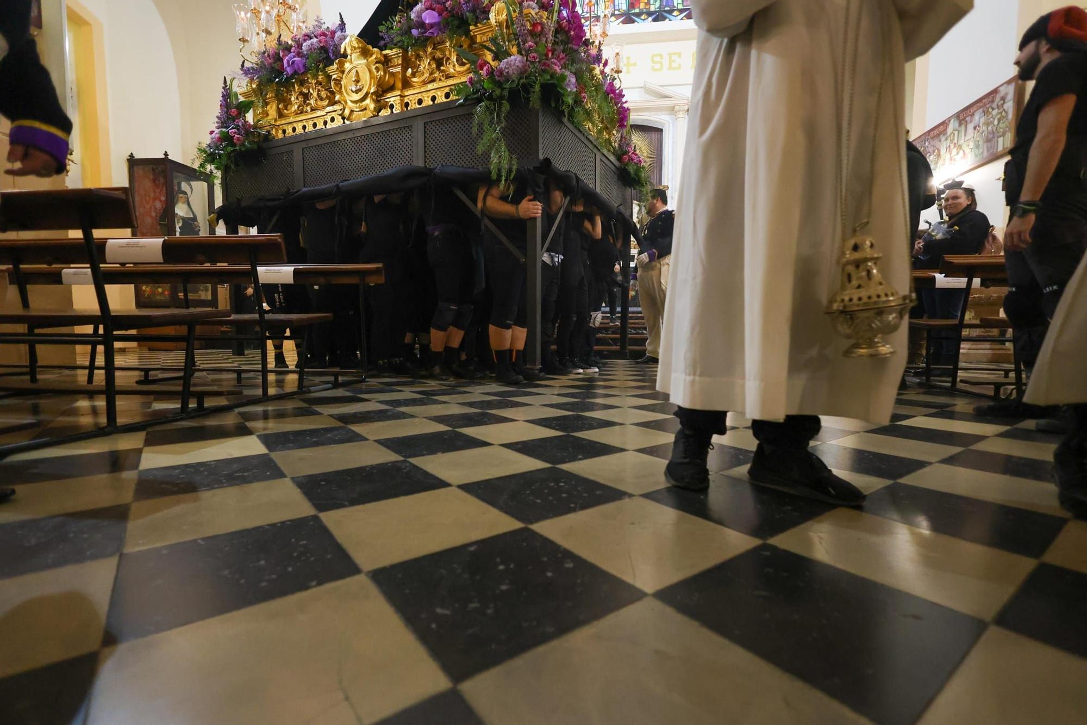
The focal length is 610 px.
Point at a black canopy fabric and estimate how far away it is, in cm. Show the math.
Position in the image: (417, 182)
Edges: (215, 211), (619, 208)
Apparent span = sqrt((619 - 215)^2 + (211 - 208)^2) = 404 px
True span: about 265.2 cm
Depth = focal length * true span / apparent span = 610 * 265.2 / 404 = 400.4 cm
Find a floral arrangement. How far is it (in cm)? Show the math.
Position in the image: (298, 55)
Edges: (244, 76), (345, 33)
Apparent span = sqrt((345 - 244)^2 + (76 - 33)^2) = 110 px
True span: about 86.5 cm
Depth = focal length * true span / apparent span = 610 * 86.5 / 110 = 479.7 cm
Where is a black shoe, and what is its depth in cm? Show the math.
Position in the image: (802, 476)
Edges: (752, 459), (863, 497)
Apparent span = sqrt((863 - 752)^2 + (497 - 459)^2) = 117 px
True span: about 30.5 cm
Depth = focal length * true span / apparent span = 610 * 30.5 / 117 = 159.0 cm
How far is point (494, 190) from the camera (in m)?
3.86
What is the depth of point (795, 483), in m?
1.60
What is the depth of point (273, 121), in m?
5.10
